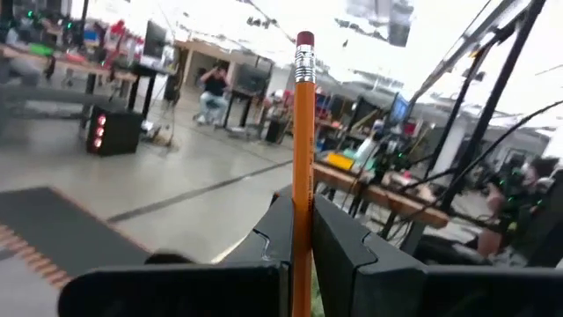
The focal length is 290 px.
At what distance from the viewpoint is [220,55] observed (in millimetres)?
5182

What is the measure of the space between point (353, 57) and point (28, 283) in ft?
15.616

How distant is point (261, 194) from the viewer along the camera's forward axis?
3256mm

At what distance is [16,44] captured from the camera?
2.437m

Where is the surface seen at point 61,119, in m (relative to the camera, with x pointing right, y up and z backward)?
(-2.366, 0.442, -3.004)

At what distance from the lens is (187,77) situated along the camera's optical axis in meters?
5.301

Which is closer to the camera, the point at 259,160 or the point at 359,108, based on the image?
the point at 359,108

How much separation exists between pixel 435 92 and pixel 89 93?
4537 mm

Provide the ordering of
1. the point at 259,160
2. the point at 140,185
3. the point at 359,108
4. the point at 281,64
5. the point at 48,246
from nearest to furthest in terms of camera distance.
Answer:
the point at 48,246
the point at 140,185
the point at 359,108
the point at 259,160
the point at 281,64

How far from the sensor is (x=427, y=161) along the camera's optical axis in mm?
2198

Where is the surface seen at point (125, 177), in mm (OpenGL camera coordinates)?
(-1458, -153, -2618)

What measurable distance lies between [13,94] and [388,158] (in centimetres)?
325.7

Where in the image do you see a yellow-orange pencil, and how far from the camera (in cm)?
(303,151), 10.1 cm

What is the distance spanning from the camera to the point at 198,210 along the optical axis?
2470mm

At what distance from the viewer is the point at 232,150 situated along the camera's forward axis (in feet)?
15.385

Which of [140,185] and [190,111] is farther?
[190,111]

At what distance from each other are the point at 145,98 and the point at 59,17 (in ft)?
3.869

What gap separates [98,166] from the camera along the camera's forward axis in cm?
267.1
